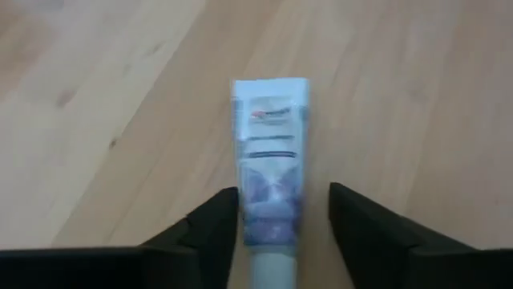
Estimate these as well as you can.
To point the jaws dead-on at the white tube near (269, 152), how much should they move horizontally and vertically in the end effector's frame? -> It needs 0.6 centimeters to the left and 2.1 centimeters up.
